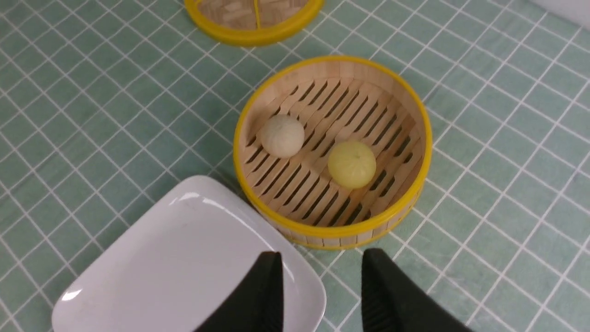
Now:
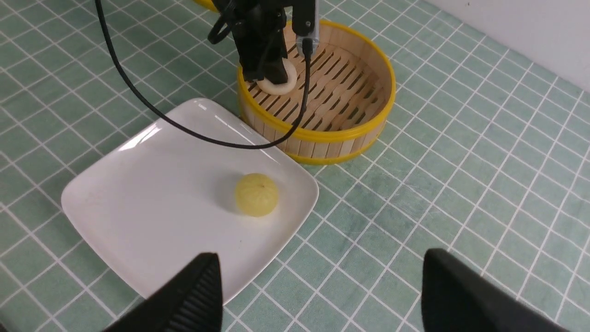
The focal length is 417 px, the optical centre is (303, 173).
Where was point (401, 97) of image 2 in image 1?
[449, 142]
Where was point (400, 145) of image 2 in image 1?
[443, 216]
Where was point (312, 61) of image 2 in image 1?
[332, 106]
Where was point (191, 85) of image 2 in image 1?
[195, 150]
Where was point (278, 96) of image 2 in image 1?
[288, 160]
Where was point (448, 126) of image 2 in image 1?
[513, 181]
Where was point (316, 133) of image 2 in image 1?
[321, 228]
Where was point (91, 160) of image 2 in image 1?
[92, 256]
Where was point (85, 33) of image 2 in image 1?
[89, 94]
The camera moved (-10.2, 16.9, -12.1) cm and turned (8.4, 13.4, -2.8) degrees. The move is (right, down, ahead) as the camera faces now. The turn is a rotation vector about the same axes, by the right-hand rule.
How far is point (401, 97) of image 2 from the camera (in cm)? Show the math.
In image 1: (449, 142)
Lens distortion: small
Without the rotation = (449, 142) rotated by (-8.4, -13.4, 2.8) degrees = (346, 208)
Parallax in y = 208 - 97 = 111 px
Pixels from centre = 208 - 173 = 35 px
Depth = (focal length * move down - pixels from centre * move ahead) / parallax = (417 * 16.9 - 35 * (-12.1)) / 111 = (7047.3 - (-423.5)) / 111 = 7470.8 / 111 = 67.3 cm
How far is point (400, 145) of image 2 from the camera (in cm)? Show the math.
In image 1: (443, 216)
Lens distortion: small
Without the rotation = (443, 216) rotated by (-8.4, -13.4, 2.8) degrees = (339, 280)
Parallax in y = 280 - 145 = 135 px
Pixels from centre = 280 - 173 = 107 px
Depth = (focal length * move down - pixels from centre * move ahead) / parallax = (417 * 16.9 - 107 * (-12.1)) / 135 = (7047.3 - (-1294.7)) / 135 = 8342 / 135 = 61.8 cm
